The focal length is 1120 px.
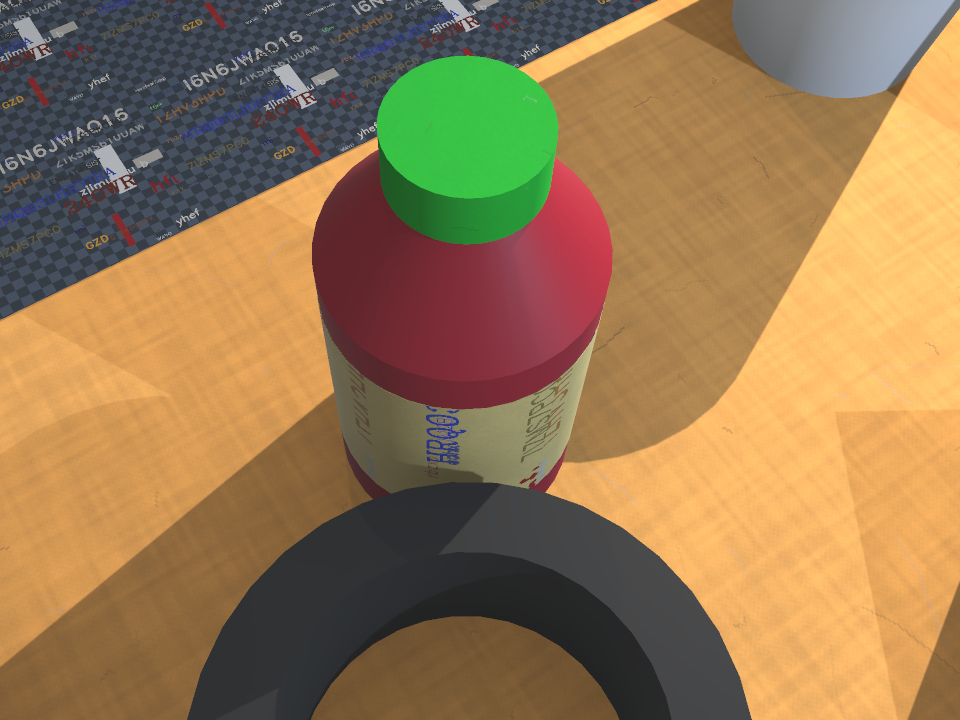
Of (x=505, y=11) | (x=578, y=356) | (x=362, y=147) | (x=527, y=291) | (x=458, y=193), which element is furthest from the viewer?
(x=505, y=11)

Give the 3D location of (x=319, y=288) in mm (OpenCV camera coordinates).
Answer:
(-30, -13, 211)

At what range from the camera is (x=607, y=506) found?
0.28m

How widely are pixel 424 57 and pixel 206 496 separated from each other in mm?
1211

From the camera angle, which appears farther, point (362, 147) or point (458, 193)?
point (362, 147)

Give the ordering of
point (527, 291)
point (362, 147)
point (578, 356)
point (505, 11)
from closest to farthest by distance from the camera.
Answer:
point (527, 291) → point (578, 356) → point (362, 147) → point (505, 11)

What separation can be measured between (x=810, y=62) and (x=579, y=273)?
6.62 inches

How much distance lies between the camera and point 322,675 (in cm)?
24.5

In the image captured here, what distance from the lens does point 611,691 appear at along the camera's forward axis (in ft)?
0.83

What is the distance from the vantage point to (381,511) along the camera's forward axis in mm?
227

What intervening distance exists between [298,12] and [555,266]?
52.71 inches

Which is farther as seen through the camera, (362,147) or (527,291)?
(362,147)

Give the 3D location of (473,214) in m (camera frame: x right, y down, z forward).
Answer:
(-0.001, -0.024, 0.182)

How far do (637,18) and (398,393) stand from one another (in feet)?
0.65

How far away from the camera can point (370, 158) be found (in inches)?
8.43

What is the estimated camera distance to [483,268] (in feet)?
0.63

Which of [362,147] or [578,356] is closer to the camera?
[578,356]

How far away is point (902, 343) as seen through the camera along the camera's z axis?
1.004ft

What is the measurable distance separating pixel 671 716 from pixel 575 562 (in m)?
0.03

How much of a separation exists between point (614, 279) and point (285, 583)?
13.7 centimetres

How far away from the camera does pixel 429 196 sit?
7.06 inches

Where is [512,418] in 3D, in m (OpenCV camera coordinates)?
(0.006, 0.012, 0.222)

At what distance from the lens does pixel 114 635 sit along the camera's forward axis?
0.26 meters
